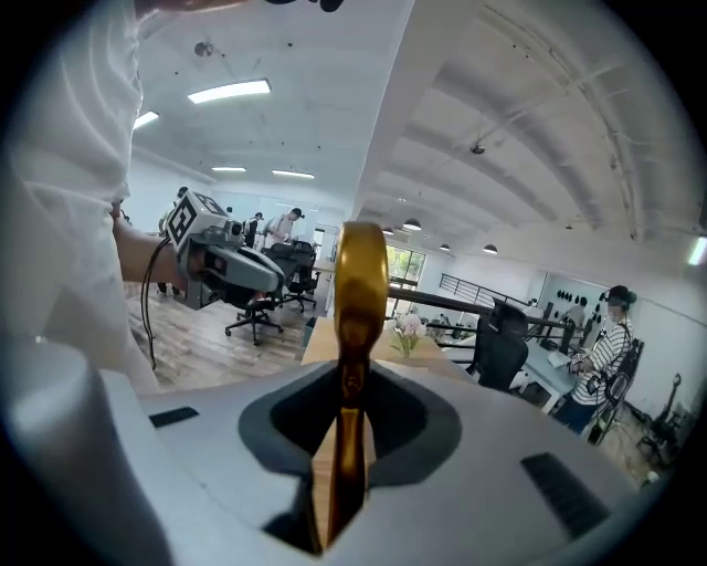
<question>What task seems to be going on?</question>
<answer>Gripping a shiny gold-coloured object</answer>
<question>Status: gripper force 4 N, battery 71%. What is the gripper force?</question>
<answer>4 N</answer>
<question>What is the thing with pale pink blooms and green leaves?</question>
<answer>It looks like a bunch of flowers.</answer>
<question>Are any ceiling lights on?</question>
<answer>Yes, several ceiling lights are on.</answer>
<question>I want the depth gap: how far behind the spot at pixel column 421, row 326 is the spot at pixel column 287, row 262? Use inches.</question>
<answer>60.9 inches</answer>
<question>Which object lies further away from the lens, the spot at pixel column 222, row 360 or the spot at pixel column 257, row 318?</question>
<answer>the spot at pixel column 257, row 318</answer>
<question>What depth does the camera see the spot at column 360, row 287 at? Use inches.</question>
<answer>3.3 inches</answer>
